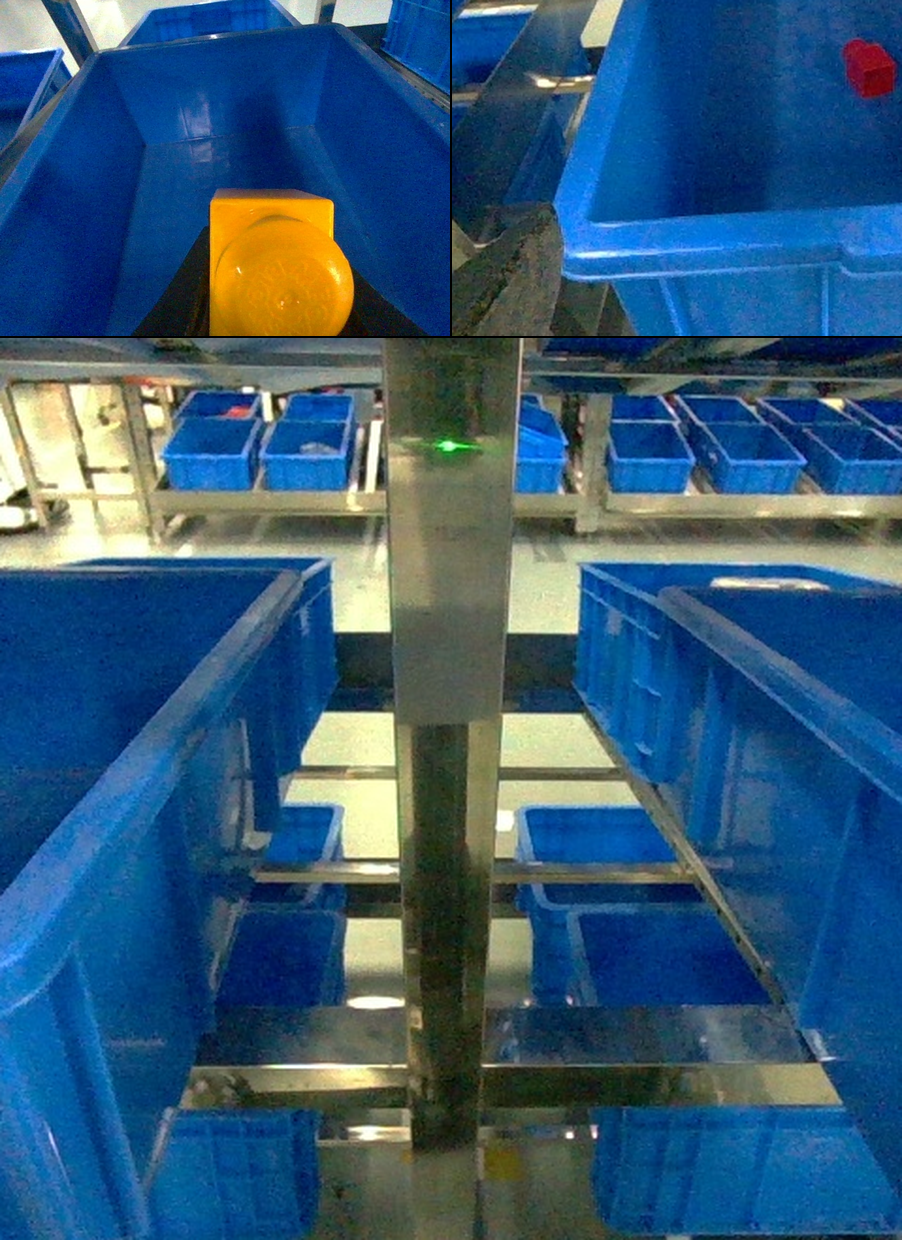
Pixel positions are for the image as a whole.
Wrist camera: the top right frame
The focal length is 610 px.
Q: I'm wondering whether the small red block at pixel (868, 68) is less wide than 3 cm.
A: nope
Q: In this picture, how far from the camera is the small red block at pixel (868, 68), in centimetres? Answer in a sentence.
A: The camera sees the small red block at pixel (868, 68) at a depth of 54.8 cm.
